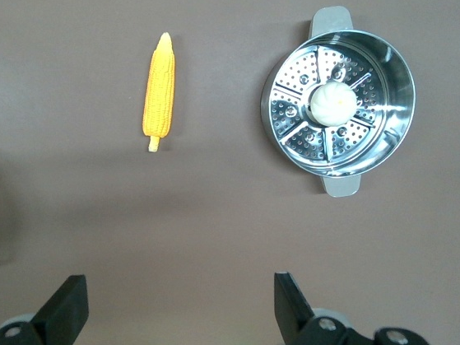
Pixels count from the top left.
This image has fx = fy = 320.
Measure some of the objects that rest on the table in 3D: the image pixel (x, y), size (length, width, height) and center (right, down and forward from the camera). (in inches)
- silver metal pot: [382, 82], [9.8, 9.3, 3.0], [7.1, -4.5, 22.2] in

